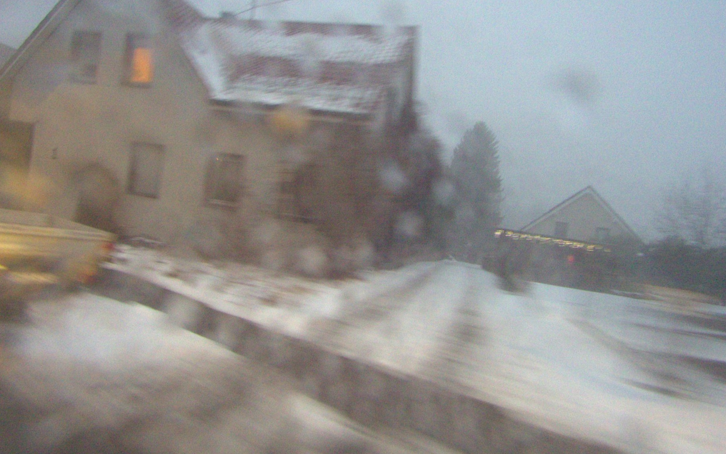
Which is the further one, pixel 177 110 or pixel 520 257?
pixel 520 257

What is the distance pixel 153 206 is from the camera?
36.9ft

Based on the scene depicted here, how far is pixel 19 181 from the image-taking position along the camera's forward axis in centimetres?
1342

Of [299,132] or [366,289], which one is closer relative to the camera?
[299,132]

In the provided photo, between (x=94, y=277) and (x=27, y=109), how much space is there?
10305mm

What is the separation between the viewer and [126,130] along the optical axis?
1148 centimetres

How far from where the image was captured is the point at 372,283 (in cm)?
960

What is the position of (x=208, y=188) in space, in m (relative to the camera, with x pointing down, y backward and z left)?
(-1.03, -10.91, 4.30)

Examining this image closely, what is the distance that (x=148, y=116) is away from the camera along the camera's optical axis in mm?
11273

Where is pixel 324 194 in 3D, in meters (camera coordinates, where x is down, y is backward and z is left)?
(-0.76, -9.66, 0.95)

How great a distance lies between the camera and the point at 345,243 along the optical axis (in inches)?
378

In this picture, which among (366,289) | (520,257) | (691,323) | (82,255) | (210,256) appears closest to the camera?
(691,323)

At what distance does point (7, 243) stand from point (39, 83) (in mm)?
10363

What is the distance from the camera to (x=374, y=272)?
11168 mm

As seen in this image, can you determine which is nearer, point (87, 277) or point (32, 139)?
point (87, 277)

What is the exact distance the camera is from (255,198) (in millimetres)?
10454

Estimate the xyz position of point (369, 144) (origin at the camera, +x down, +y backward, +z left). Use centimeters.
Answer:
(-186, -925, -16)

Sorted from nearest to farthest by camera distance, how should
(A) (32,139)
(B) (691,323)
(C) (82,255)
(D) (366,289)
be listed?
(B) (691,323) → (C) (82,255) → (D) (366,289) → (A) (32,139)

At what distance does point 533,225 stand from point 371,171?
32.5 meters

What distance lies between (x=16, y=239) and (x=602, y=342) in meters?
8.14

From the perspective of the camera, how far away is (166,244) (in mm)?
10938

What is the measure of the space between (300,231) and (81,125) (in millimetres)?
7692

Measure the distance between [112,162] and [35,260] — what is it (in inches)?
296
